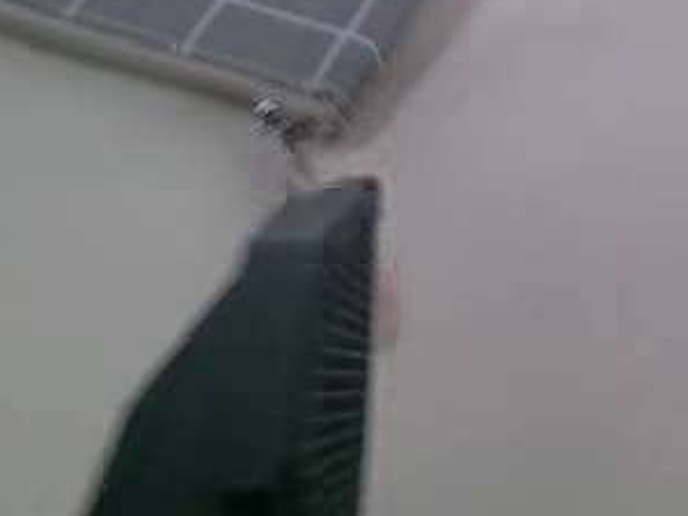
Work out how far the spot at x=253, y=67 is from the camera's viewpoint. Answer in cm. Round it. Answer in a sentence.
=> The estimated depth of the spot at x=253, y=67 from the camera is 24 cm.
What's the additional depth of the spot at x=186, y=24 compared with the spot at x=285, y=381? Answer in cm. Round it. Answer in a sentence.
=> The spot at x=186, y=24 is more remote from the camera than the spot at x=285, y=381 by 19 cm.
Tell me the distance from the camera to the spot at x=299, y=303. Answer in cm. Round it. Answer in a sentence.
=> From where the picture was taken, the spot at x=299, y=303 is about 7 cm away.
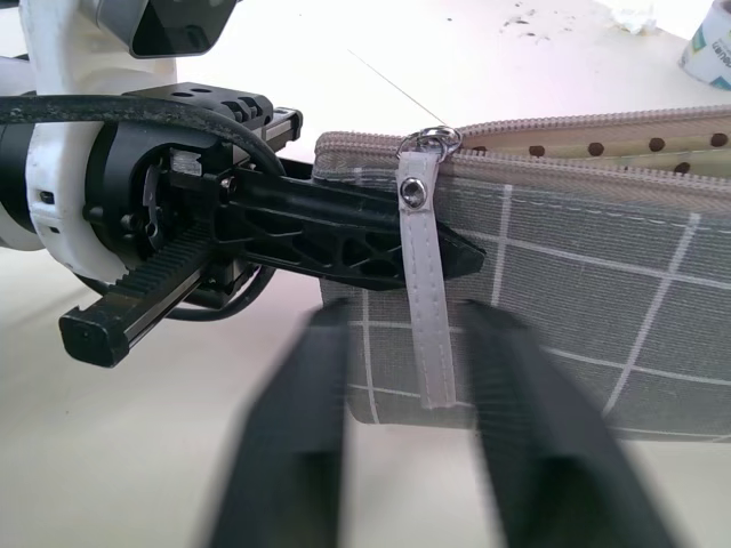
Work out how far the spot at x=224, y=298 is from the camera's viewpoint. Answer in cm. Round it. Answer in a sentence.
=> The estimated depth of the spot at x=224, y=298 from the camera is 14 cm.
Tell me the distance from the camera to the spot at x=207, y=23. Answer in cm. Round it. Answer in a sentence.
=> From where the picture was taken, the spot at x=207, y=23 is about 14 cm away.
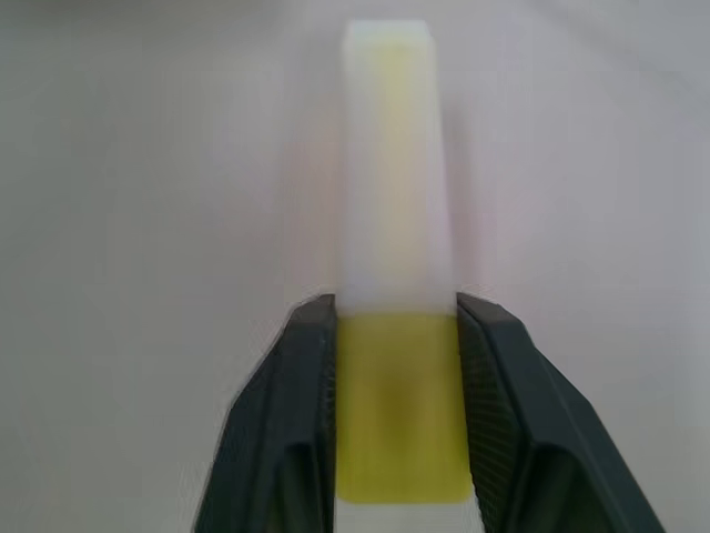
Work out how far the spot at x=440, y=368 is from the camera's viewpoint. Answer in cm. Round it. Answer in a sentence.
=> The estimated depth of the spot at x=440, y=368 from the camera is 8 cm.
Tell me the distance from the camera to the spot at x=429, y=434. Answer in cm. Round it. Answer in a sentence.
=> From where the picture was taken, the spot at x=429, y=434 is about 8 cm away.
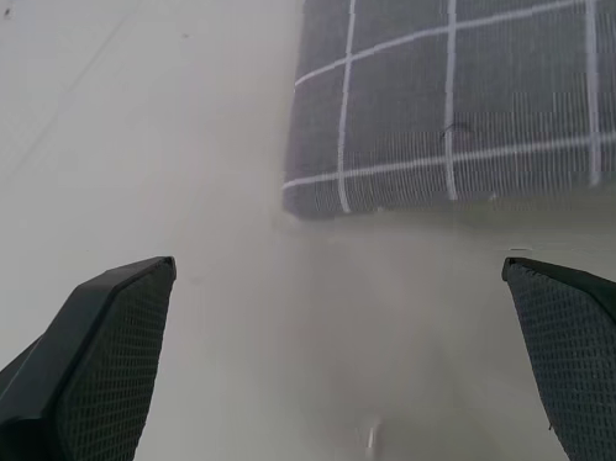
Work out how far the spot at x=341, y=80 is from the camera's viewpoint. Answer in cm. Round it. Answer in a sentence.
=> The estimated depth of the spot at x=341, y=80 from the camera is 15 cm.
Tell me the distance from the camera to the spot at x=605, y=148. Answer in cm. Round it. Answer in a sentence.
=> From where the picture was taken, the spot at x=605, y=148 is about 10 cm away.
